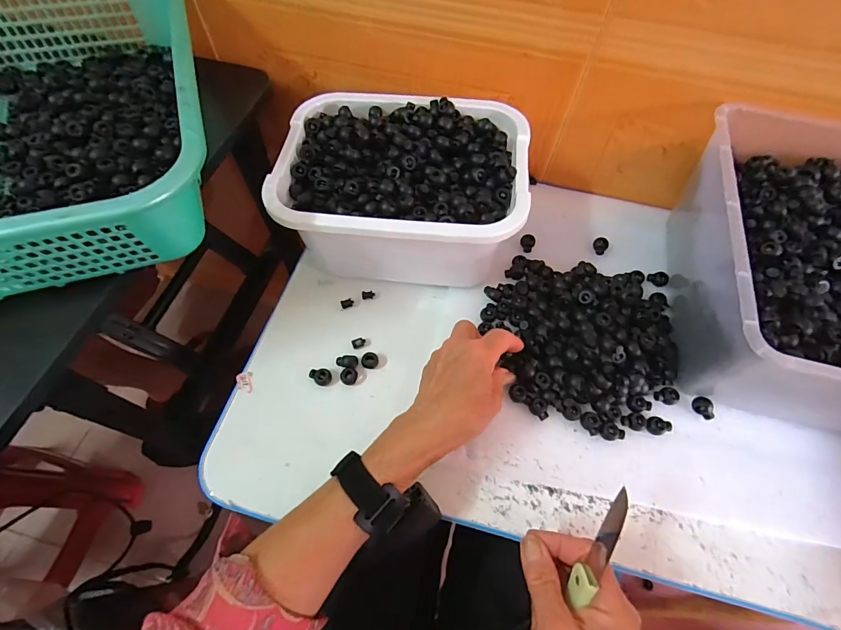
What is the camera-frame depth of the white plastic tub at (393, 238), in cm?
45.1
